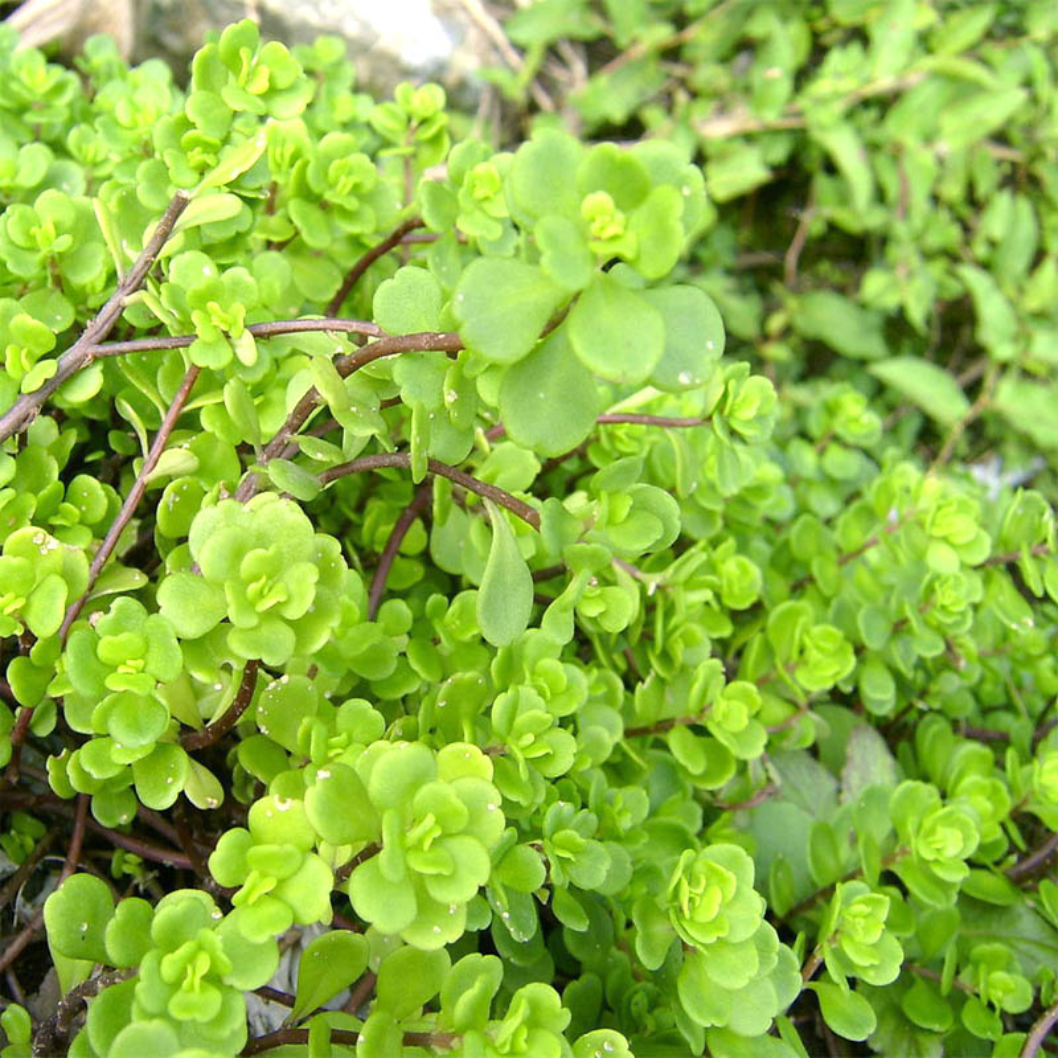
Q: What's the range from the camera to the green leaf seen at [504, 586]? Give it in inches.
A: Looks like 8.6 in.
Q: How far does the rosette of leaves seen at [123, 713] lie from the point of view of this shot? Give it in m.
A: Estimated at 0.212 m.
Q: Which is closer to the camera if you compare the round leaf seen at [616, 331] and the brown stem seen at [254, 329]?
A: The round leaf is closer to the camera.
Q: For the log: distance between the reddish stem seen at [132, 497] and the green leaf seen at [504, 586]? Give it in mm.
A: Roughly 58 mm in a straight line.
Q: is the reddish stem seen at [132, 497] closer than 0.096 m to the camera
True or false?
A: false
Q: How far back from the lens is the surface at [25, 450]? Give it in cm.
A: Maybe 24.1 cm.
